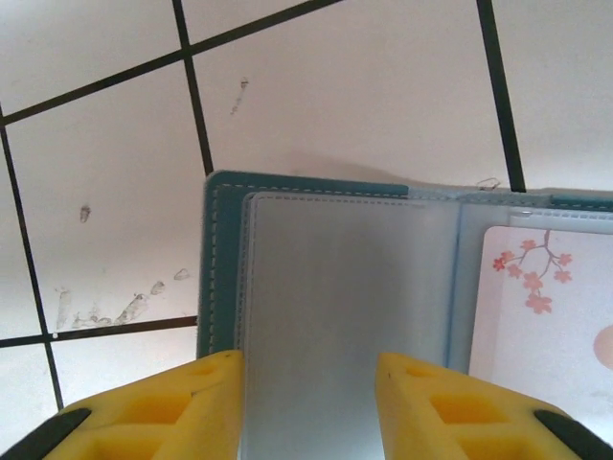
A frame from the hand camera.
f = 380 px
The lateral offset of the pale pinkish credit card from the gripper fingertips is 6.9 centimeters to the right.
The forward offset of the pale pinkish credit card from the gripper's fingertips along the gripper's axis is 2.0 centimeters.
